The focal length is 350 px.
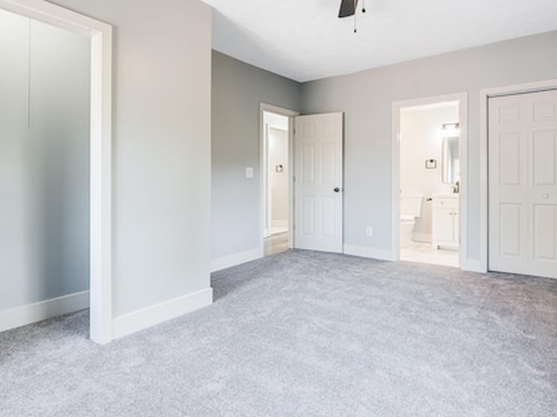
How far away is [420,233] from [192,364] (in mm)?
5110

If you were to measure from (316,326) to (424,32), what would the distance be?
3047 mm

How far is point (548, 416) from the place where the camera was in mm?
1604

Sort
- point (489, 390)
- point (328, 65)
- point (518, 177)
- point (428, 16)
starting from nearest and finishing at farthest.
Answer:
point (489, 390)
point (428, 16)
point (518, 177)
point (328, 65)

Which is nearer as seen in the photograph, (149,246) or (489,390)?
(489,390)

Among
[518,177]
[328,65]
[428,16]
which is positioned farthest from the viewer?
[328,65]

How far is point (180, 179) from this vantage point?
9.40 ft

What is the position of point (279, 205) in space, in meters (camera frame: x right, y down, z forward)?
(0.05, -0.09, 8.01)

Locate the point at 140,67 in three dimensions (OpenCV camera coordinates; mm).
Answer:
(-996, -1030, 2536)

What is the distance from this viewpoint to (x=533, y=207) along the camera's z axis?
3.71m

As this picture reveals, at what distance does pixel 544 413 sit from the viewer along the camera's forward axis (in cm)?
162

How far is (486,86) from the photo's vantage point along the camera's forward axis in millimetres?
3819

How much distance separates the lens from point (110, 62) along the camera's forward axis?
2.35 metres

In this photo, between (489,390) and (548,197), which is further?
(548,197)

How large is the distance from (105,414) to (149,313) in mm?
1031

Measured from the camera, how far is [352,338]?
244 centimetres

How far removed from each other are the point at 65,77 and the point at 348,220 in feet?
12.1

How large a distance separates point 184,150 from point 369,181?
280cm

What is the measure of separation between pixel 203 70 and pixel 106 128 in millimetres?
1013

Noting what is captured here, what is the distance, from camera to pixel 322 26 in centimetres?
333

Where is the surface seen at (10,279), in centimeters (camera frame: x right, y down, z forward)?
(-197, 51, 274)

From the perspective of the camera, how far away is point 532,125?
3.65 meters

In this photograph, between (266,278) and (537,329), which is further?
(266,278)
